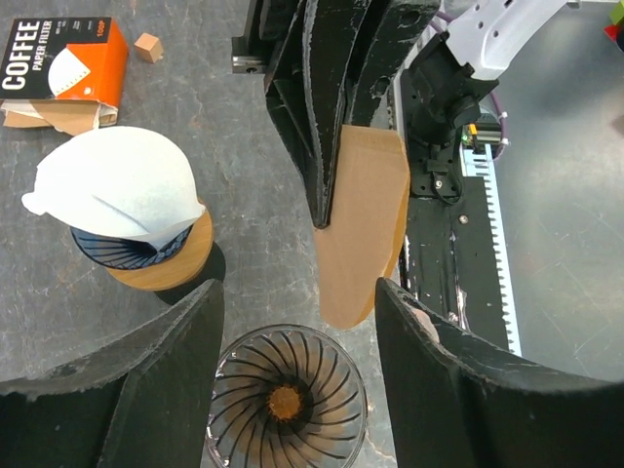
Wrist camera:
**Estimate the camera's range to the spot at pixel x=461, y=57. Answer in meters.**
Approximately 0.430 meters

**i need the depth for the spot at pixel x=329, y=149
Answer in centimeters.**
Approximately 19.9 centimeters

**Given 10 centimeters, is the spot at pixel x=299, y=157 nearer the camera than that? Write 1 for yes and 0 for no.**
0

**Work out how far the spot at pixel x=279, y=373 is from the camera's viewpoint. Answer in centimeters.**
Approximately 33.3 centimeters

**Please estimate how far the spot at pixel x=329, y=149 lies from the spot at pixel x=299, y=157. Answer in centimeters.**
Approximately 3.6 centimeters

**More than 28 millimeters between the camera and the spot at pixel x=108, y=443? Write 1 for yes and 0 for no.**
1

